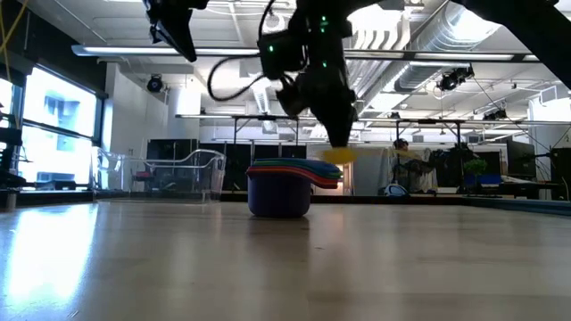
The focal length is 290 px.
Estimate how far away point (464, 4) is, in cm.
46.2
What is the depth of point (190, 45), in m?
0.50
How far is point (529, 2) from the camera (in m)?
0.40
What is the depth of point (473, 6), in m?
0.45
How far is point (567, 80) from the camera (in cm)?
40.2
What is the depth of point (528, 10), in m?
0.40
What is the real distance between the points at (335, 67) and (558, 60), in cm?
31.0
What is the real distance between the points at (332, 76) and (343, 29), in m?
0.15
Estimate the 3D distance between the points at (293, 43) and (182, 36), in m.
0.19
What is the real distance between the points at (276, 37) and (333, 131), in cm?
19.0
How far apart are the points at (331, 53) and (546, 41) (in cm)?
28.6
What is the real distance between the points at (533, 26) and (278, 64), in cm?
35.7
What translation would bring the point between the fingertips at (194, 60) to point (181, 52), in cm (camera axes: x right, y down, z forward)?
-1.9, -1.1, -0.8
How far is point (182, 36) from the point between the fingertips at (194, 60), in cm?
4.2
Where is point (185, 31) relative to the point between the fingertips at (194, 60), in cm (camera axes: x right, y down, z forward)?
-0.9, -4.1, -2.0
